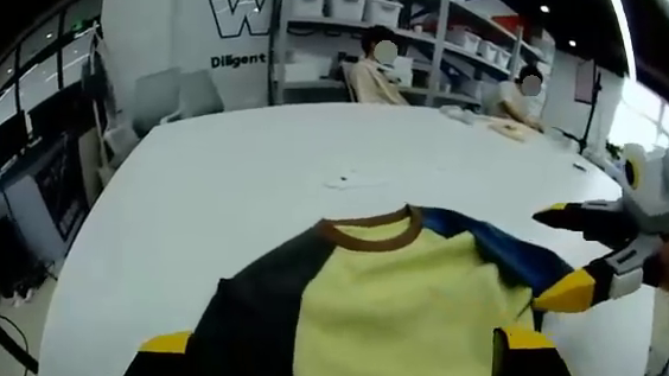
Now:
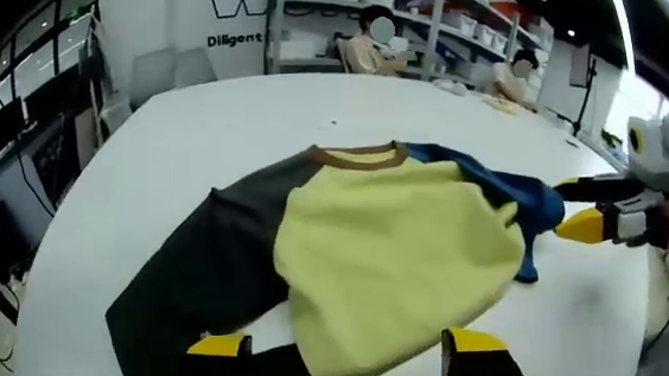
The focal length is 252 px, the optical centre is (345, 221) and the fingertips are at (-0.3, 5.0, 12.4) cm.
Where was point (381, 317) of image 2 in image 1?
out of view
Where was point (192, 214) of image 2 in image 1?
[204, 315]
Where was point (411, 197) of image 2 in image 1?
[426, 287]
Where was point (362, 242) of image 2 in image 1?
[377, 348]
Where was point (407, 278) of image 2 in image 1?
out of view
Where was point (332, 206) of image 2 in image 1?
[346, 306]
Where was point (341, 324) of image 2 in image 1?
out of view
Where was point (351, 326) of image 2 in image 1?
out of view
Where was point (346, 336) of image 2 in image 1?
out of view
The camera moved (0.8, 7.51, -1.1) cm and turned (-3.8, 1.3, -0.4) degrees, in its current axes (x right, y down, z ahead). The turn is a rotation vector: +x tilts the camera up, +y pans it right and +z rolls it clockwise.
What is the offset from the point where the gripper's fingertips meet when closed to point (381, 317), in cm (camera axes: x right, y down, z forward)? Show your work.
Same point in image 1: out of view, so can't triangulate
Depth ≈ 15.1 cm
Right of the camera ≈ 2.3 cm
Down from the camera ≈ 6.1 cm
Offset = (right, down, depth) − fingertips = (2.3, 6.1, 15.1) − (-0.3, 5.0, 12.4) = (2.6, 1.1, 2.7) cm
Between the fingers? no
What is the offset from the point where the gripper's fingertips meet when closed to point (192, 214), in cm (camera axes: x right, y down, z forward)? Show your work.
Same point in image 1: (204, 315)
Lens distortion: too large to triangulate
Depth ≈ 19.4 cm
Right of the camera ≈ -13.5 cm
Down from the camera ≈ -0.7 cm
Offset = (right, down, depth) − fingertips = (-13.5, -0.7, 19.4) − (-0.3, 5.0, 12.4) = (-13.2, -5.7, 7.0) cm
Between the fingers? no
